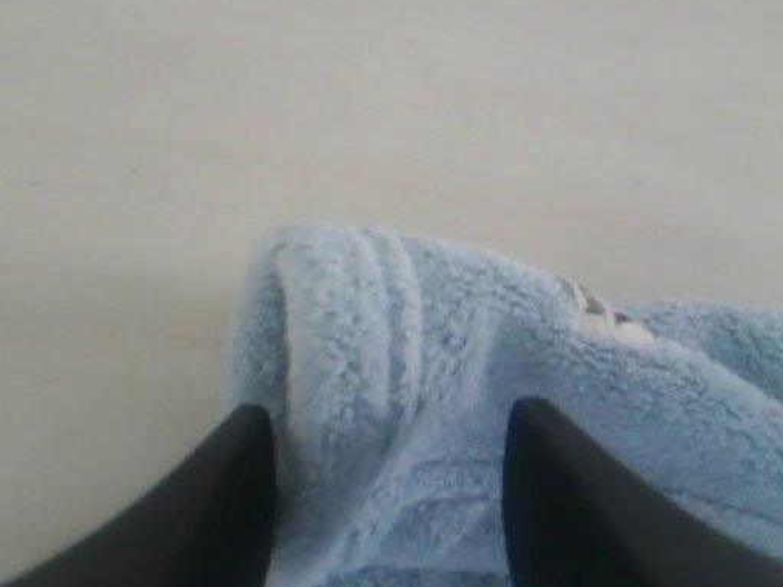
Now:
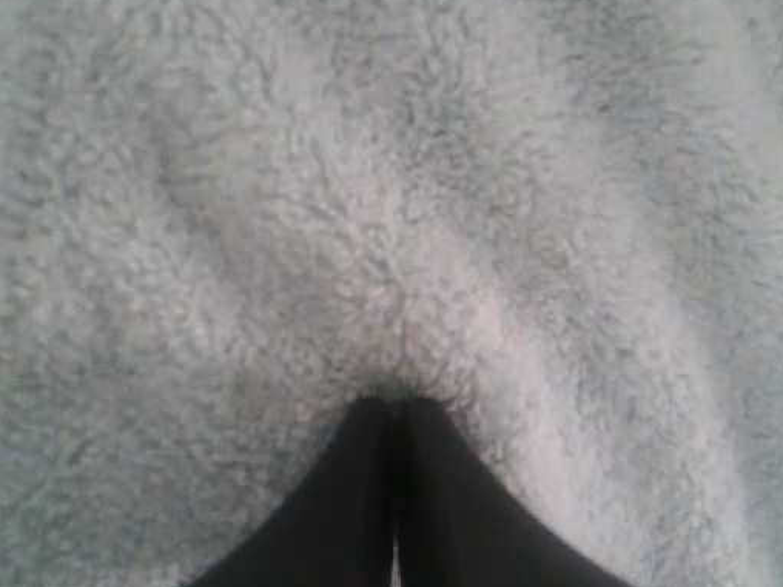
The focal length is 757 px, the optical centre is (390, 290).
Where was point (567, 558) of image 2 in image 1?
on the gripper
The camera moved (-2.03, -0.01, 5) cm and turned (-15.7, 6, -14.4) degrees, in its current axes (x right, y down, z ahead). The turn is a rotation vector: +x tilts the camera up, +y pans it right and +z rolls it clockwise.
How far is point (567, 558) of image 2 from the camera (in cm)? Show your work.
Same point in image 1: it moves with the camera, so can't triangulate
Depth by eye ≈ 7.2 cm
